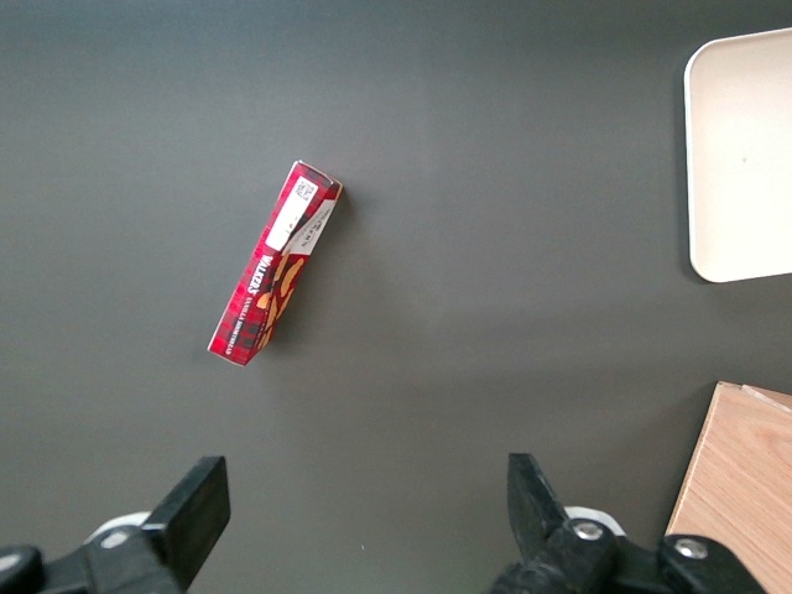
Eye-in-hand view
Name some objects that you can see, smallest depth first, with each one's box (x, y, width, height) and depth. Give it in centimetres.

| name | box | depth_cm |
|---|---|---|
| red Walkers cookie box | [208, 161, 135, 204] | 44.8 |
| white plastic tray | [684, 28, 108, 254] | 53.1 |

